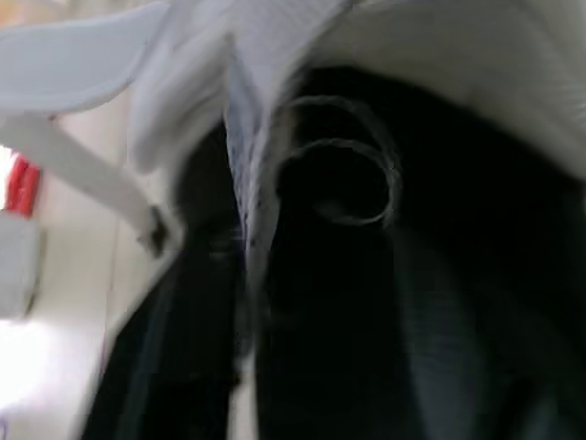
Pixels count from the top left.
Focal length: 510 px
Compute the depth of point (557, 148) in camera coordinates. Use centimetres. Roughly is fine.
It's 10 centimetres away.
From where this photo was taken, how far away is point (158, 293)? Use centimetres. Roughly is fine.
It's about 7 centimetres away.
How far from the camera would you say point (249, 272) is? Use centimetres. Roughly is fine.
That's 8 centimetres.
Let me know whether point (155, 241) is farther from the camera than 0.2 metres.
yes
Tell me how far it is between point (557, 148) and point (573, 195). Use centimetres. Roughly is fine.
I get 1 centimetre.
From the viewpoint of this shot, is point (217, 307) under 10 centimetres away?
yes
